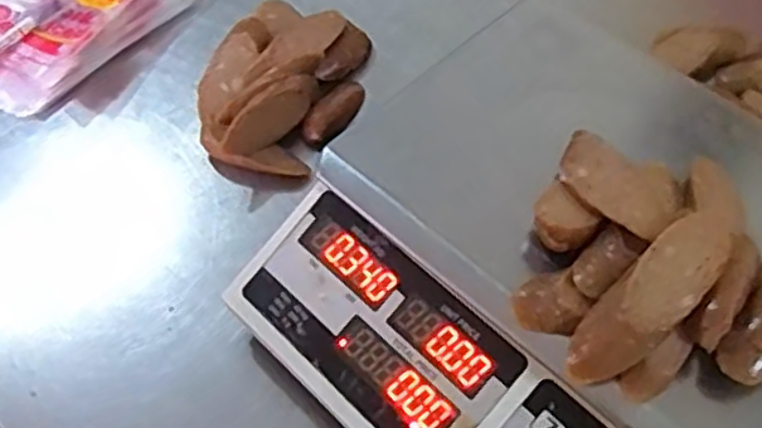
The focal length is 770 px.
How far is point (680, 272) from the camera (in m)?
0.376
